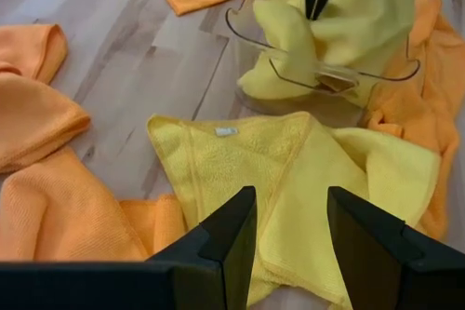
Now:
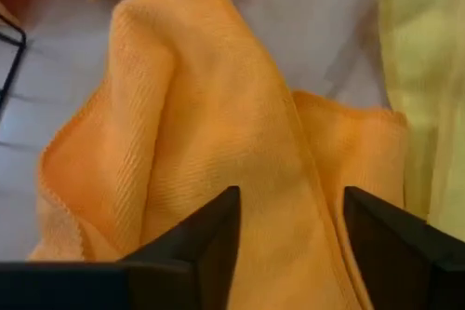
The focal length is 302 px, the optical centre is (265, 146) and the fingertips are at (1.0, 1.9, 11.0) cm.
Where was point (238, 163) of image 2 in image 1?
[90, 245]
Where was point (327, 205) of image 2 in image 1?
[148, 254]
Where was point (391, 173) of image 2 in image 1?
[176, 228]
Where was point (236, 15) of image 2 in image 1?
[84, 168]
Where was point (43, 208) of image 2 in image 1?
out of view
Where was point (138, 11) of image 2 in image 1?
[20, 179]
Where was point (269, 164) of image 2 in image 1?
[108, 240]
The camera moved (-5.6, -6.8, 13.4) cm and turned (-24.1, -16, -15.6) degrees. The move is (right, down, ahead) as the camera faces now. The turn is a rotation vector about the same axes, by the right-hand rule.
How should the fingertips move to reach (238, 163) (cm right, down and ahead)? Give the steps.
Match in image 1: (90, 245)
Lens distortion: small
Corrected for the turn = (90, 245) rotated by (24.1, 16, 15.6) degrees = (190, 78)
Shift in y = 78 − 163 = -85 px
Pixels from centre = 78 − 146 = -68 px
Depth = (focal length × move down − pixels from centre × move ahead) ÷ shift = (302 × (-6.8) − (-68) × 13.4) ÷ (-85) = (-2053.6 − (-911.2)) ÷ (-85) = -1142.4 ÷ (-85) = 13.4 cm
Right of the camera = (x − centre x) × depth ÷ focal length = (238 − 265) × 13.4 ÷ 302 = -1.2 cm
Down from the camera = (y − centre y) × depth ÷ focal length = (163 − 146) × 13.4 ÷ 302 = 0.8 cm
From the fingertips = (right, down, depth) − fingertips = (-1.2, 0.8, 13.4) − (1.0, 1.9, 11.0) = (-2.2, -1.1, 2.4) cm
Between the fingers? no
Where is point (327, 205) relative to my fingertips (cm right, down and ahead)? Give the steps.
Match in image 1: (148, 254)
Lens distortion: small
Corrected for the turn = (148, 254) rotated by (24.1, 16, 15.6) degrees = (235, 100)
Shift in y = 100 − 205 = -105 px
Pixels from centre = 100 − 146 = -46 px
Depth = (focal length × move down − pixels from centre × move ahead) ÷ shift = (302 × (-6.8) − (-46) × 13.4) ÷ (-105) = (-2053.6 − (-616.4)) ÷ (-105) = -1437.2 ÷ (-105) = 13.7 cm
Right of the camera = (x − centre x) × depth ÷ focal length = (327 − 265) × 13.7 ÷ 302 = 2.8 cm
Down from the camera = (y − centre y) × depth ÷ focal length = (205 − 146) × 13.7 ÷ 302 = 2.7 cm
From the fingertips = (right, down, depth) − fingertips = (2.8, 2.7, 13.7) − (1.0, 1.9, 11.0) = (1.8, 0.8, 2.7) cm
Between the fingers? no
